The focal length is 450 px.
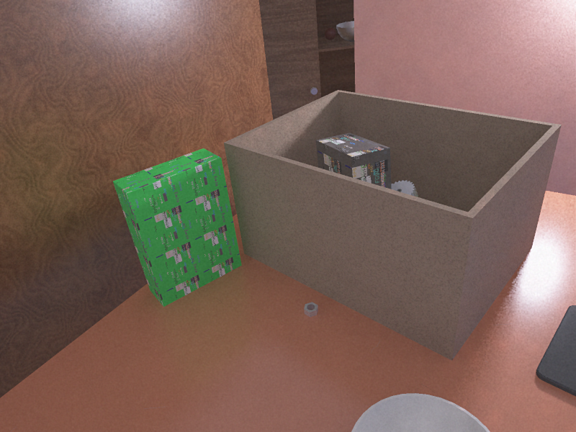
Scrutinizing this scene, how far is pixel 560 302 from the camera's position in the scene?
25.50 inches

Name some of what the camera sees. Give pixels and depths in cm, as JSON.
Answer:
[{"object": "nut", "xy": [309, 307], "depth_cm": 68.3}, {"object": "box", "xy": [356, 158], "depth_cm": 66.5}]

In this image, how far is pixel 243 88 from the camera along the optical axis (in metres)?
1.093

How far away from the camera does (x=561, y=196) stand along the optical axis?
2.905 ft

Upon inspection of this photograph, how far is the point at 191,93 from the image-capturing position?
3.128 feet

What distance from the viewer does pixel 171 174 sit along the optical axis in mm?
647

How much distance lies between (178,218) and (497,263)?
461 mm

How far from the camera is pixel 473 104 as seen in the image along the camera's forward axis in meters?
1.154

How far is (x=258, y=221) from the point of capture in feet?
2.435

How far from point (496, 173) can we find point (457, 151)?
7.2cm

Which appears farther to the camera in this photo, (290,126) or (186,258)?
(290,126)

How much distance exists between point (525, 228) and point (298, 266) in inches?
13.76

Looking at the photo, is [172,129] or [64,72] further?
[172,129]

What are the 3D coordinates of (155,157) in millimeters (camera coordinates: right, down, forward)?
(-271, -120, 910)

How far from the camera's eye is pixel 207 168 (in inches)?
26.55

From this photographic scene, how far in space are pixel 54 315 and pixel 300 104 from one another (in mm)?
1168

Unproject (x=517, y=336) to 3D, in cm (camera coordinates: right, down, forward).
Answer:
(31.0, 16.3, 60.4)

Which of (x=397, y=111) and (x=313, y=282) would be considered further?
(x=397, y=111)
